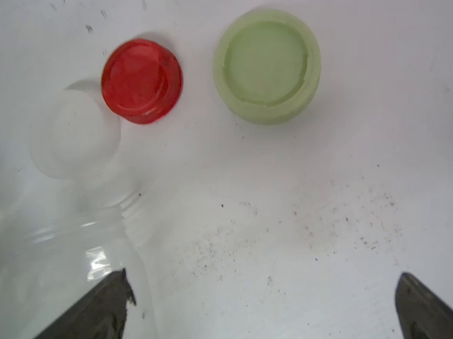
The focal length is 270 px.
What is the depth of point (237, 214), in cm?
19.3
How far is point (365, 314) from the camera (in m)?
0.171
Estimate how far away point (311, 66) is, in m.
0.192
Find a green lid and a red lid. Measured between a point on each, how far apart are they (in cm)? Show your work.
Green lid: at (265, 67), depth ≈ 20.2 cm
Red lid: at (142, 76), depth ≈ 20.6 cm
Offset in the image plane ≈ 9.6 cm
Depth offset = 20.6 - 20.2 = 0.4 cm
Total distance = sqrt(offset in the image plane^2 + depth offset^2) = sqrt(9.6^2 + 0.4^2) = 9.6 cm
